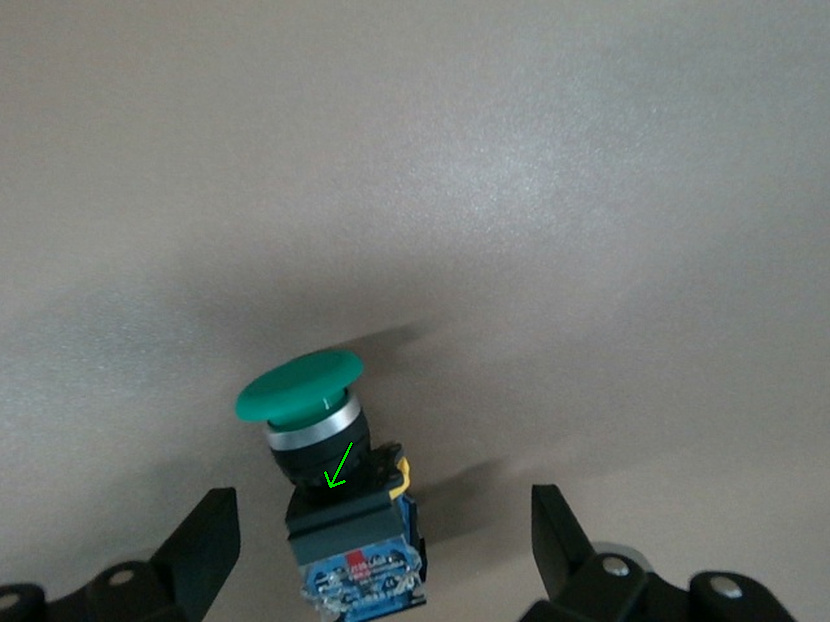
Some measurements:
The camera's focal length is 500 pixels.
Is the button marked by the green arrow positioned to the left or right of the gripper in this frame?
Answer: left
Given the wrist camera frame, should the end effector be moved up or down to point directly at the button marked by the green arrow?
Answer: up
